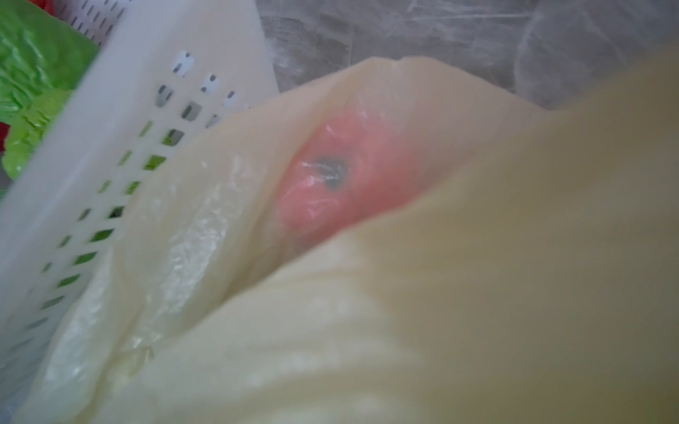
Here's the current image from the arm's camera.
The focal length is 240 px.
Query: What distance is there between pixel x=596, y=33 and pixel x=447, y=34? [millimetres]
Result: 71 millimeters or so.
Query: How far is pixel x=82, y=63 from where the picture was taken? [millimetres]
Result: Approximately 144 millimeters.
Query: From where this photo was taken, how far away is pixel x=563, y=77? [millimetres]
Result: Depth: 122 millimeters.
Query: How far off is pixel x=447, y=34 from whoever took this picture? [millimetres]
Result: Approximately 135 millimeters.
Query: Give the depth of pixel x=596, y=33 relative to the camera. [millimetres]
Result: Looks like 120 millimeters.
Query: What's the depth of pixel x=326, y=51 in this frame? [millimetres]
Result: About 150 millimeters.
